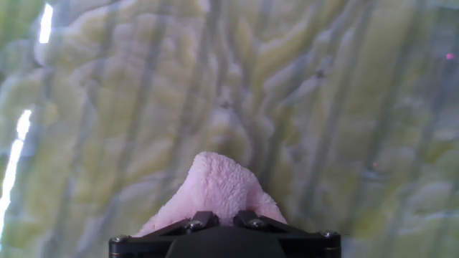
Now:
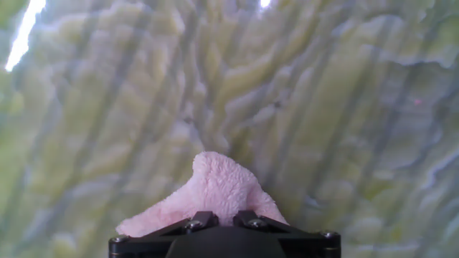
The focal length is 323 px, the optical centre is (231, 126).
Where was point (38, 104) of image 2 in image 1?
[71, 111]
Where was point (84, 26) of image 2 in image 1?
[105, 21]
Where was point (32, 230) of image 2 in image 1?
[85, 238]
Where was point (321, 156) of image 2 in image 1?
[375, 124]
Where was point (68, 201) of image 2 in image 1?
[117, 204]
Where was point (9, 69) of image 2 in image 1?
[36, 78]
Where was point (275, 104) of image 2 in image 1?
[318, 74]
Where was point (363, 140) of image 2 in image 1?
[420, 99]
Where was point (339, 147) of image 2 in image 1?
[393, 112]
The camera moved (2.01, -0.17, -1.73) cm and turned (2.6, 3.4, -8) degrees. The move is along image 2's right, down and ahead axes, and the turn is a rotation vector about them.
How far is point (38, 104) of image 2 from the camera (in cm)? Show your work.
In image 1: (71, 111)
Lens distortion: small
Corrected for the turn = (71, 111) rotated by (-2.6, -3.4, 8) degrees = (50, 101)
Disparity in x = 50 - 38 = 12 px
Pixels from centre = 50 - 231 = -181 px
Depth = (focal length * move right - pixels from centre * move ahead) / disparity = (323 * 2.01 - (-181) * (-1.73)) / 12 = (649.23 - 313.13) / 12 = 336.1 / 12 = 28.0 cm
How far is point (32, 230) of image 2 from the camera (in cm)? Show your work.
In image 1: (85, 238)
Lens distortion: small
Corrected for the turn = (85, 238) rotated by (-2.6, -3.4, 8) degrees = (43, 234)
Disparity in x = 43 - 32 = 11 px
Pixels from centre = 43 - 231 = -188 px
Depth = (focal length * move right - pixels from centre * move ahead) / disparity = (323 * 2.01 - (-188) * (-1.73)) / 11 = (649.23 - 325.24) / 11 = 323.99 / 11 = 29.5 cm
